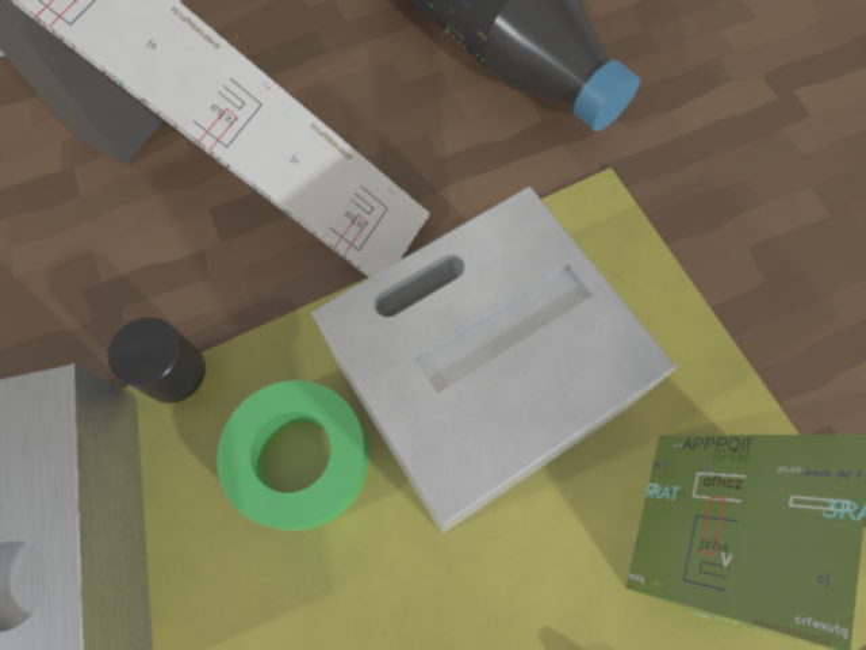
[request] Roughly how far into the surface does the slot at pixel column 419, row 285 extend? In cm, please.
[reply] 2.0
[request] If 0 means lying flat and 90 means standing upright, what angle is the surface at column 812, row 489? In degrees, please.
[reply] 60
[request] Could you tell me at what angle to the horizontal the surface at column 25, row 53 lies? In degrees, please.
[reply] 90
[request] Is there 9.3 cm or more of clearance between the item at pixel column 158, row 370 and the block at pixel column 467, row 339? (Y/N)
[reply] N
